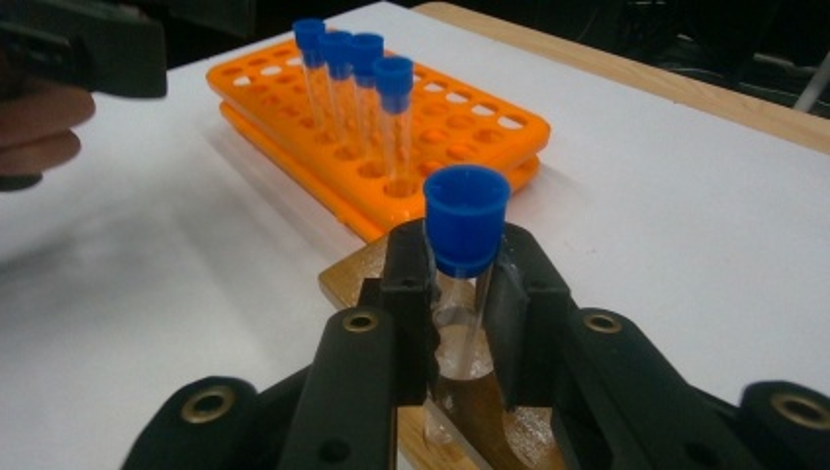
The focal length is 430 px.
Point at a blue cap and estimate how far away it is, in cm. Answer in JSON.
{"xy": [464, 188], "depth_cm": 7.0}
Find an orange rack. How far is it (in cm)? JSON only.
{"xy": [470, 128], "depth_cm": 25.6}
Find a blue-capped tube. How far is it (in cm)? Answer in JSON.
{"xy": [392, 67], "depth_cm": 16.8}
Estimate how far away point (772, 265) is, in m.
0.232
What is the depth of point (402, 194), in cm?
21.2
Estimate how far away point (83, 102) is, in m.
0.191
